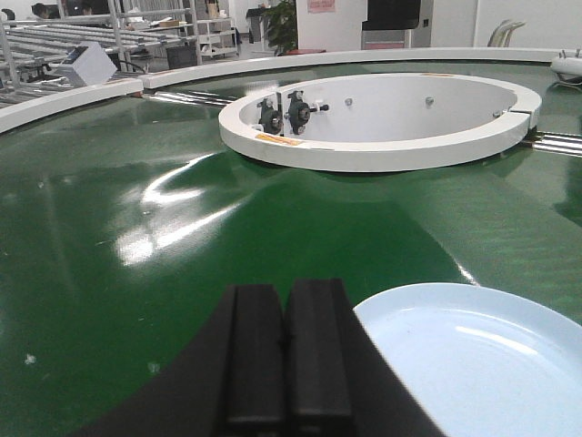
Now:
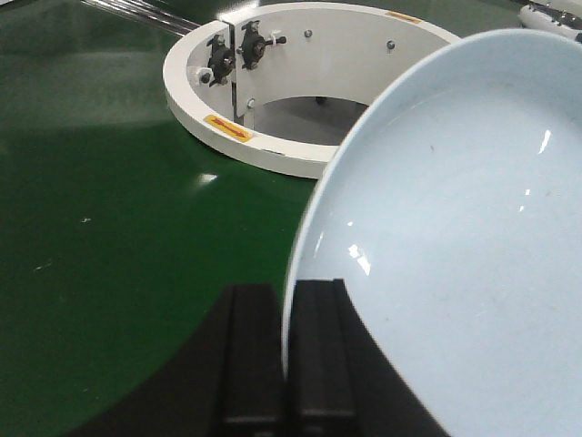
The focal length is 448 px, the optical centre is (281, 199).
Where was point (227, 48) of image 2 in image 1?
[275, 110]
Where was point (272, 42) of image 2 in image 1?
[316, 109]
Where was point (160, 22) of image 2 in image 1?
[215, 104]
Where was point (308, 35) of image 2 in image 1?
[349, 102]
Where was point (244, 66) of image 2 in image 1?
[291, 132]
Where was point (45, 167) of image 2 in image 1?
[112, 184]
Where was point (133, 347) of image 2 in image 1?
[189, 288]
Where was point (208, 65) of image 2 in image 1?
[259, 122]
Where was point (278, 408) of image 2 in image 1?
on the gripper
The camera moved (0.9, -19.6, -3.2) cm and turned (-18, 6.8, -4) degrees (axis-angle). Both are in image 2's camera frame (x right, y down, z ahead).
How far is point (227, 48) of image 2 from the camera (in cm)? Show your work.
Match in image 1: (275, 110)
Lens distortion: small
Without the rotation = (275, 110) rotated by (18, -6.8, 4) degrees = (229, -56)
Parallax in y = -56 - 48 = -104 px
Pixels from centre = -56 - 199 = -255 px
Depth = (focal length × move down - pixels from centre × move ahead) / parallax = (448 × (-19.6) - (-255) × (-3.2)) / (-104) = (-8780.8 - 816) / (-104) = -9596.8 / (-104) = 92.3 cm
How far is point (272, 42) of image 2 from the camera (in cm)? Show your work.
Match in image 1: (316, 109)
Lens distortion: small
Without the rotation = (316, 109) rotated by (18, -6.8, 4) degrees = (276, -51)
Parallax in y = -51 - 42 = -93 px
Pixels from centre = -51 - 199 = -250 px
Depth = (focal length × move down - pixels from centre × move ahead) / parallax = (448 × (-19.6) - (-250) × (-3.2)) / (-93) = (-8780.8 - 800) / (-93) = -9580.8 / (-93) = 103.0 cm
